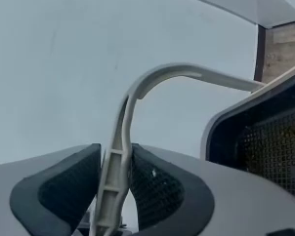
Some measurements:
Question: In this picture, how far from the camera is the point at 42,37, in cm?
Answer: I'd say 46 cm.

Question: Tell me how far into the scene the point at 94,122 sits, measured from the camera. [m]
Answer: It's 0.63 m away.

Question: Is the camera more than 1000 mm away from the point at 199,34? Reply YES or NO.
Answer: NO

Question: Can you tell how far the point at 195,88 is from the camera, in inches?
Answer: Close to 28 in.

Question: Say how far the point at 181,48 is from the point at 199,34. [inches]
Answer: That's roughly 5 in.

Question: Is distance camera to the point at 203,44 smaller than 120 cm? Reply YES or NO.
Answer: YES

